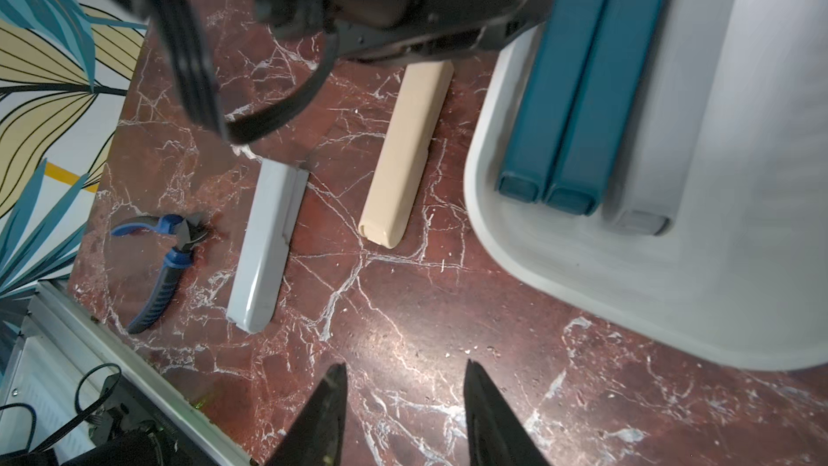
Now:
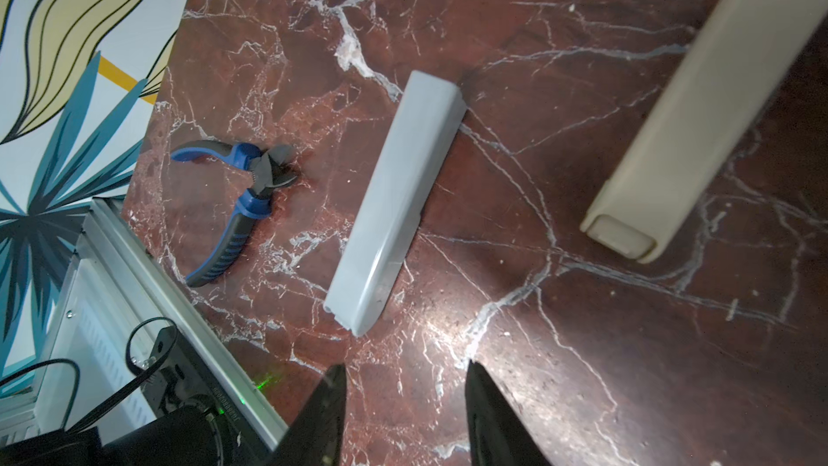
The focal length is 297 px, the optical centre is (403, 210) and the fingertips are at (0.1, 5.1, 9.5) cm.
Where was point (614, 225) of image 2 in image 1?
[369, 229]
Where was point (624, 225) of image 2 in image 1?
[372, 228]
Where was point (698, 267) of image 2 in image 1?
[426, 246]
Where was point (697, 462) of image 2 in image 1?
[440, 357]
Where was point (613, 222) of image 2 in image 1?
[368, 227]
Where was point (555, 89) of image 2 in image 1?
[353, 157]
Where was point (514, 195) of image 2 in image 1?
[340, 222]
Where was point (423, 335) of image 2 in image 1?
[299, 325]
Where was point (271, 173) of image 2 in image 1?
[189, 232]
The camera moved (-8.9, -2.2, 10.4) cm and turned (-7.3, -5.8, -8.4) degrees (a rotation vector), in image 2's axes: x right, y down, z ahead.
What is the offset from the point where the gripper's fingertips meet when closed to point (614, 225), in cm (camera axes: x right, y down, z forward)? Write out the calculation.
Same point in image 1: (369, 229)
Lens distortion: small
Corrected for the turn = (369, 229) rotated by (7.3, 5.8, 8.4) degrees = (400, 188)
Shift in x = 400 - 614 = -214 px
Pixels from centre = 400 - 403 = -3 px
Depth = (focal length * move right - pixels from centre * move ahead) / shift = (297 * (-8.9) - (-3) * 10.4) / (-214) = (-2643.3 - (-31.2)) / (-214) = -2612.1 / (-214) = 12.2 cm
Right of the camera = (x - centre x) * depth / focal length = (614 - 403) * 12.2 / 297 = 8.7 cm
Down from the camera = (y - centre y) * depth / focal length = (225 - 210) * 12.2 / 297 = 0.6 cm
From the fingertips = (right, down, depth) - fingertips = (8.7, 0.6, 12.2) - (0.1, 5.1, 9.5) = (8.6, -4.5, 2.7) cm
If I closed now, would that point be between the fingertips? no
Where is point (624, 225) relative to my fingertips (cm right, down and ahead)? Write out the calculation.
Same point in image 1: (372, 228)
Lens distortion: small
Corrected for the turn = (372, 228) rotated by (7.3, 5.8, 8.4) degrees = (403, 188)
Shift in x = 403 - 624 = -221 px
Pixels from centre = 403 - 403 = 0 px
Depth = (focal length * move right - pixels from centre * move ahead) / shift = (297 * (-8.9) - 0 * 10.4) / (-221) = (-2643.3 - 0) / (-221) = -2643.3 / (-221) = 12.0 cm
Right of the camera = (x - centre x) * depth / focal length = (624 - 403) * 12.0 / 297 = 8.9 cm
Down from the camera = (y - centre y) * depth / focal length = (225 - 210) * 12.0 / 297 = 0.6 cm
From the fingertips = (right, down, depth) - fingertips = (8.9, 0.6, 12.0) - (0.1, 5.1, 9.5) = (8.8, -4.5, 2.5) cm
If I closed now, would that point be between the fingertips? no
